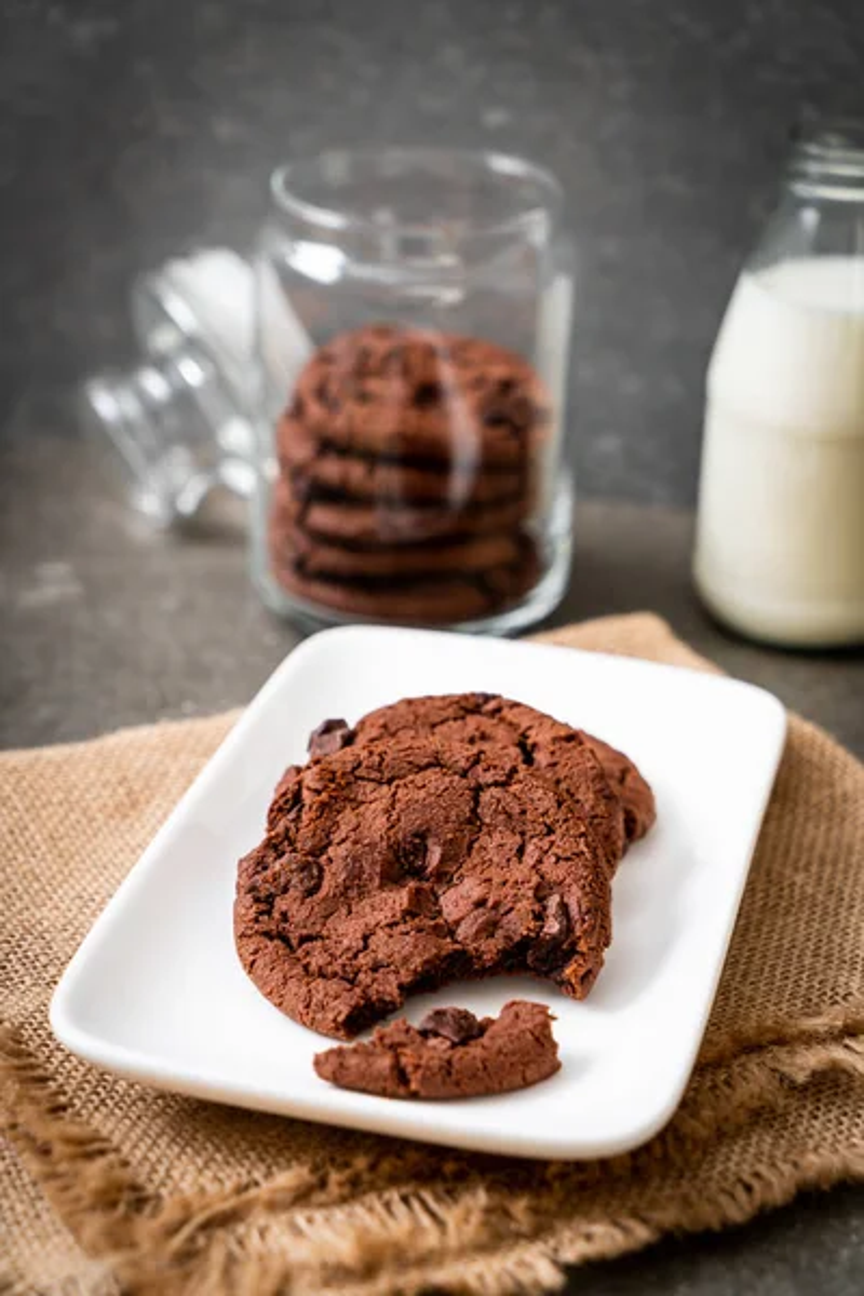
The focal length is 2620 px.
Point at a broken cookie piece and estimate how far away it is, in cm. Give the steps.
Position in the image: (450, 1055)
Endpoints: (316, 1070), (556, 1044)
Span in the image = √((556 - 316)² + (1070 - 1044)²) = 241 px
True span ≈ 5.2 cm
Distance from the camera = focal length · true span / span in the image = 2620 · 5.2 / 241 = 56.5 cm
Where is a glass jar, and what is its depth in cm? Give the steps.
Position in the image: (368, 392)
Endpoints: (355, 154), (385, 621)
Span in the image = √((385 - 355)² + (621 - 154)²) = 468 px
True span ≈ 14.5 cm
Distance from the camera = focal length · true span / span in the image = 2620 · 14.5 / 468 = 81.2 cm
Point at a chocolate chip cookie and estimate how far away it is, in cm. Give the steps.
Position in the image: (415, 882)
Endpoints: (238, 908), (597, 852)
Span in the image = √((597 - 238)² + (908 - 852)²) = 363 px
True span ≈ 8.4 cm
Distance from the camera = focal length · true span / span in the image = 2620 · 8.4 / 363 = 60.6 cm
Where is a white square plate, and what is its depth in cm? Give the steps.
Position in the image: (649, 970)
Endpoints: (52, 1003), (759, 821)
Span in the image = √((759 - 52)² + (1003 - 821)²) = 730 px
True span ≈ 17.0 cm
Distance from the camera = focal length · true span / span in the image = 2620 · 17.0 / 730 = 61.0 cm
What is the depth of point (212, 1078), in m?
0.553
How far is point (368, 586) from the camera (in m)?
0.803
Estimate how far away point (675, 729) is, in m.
0.700
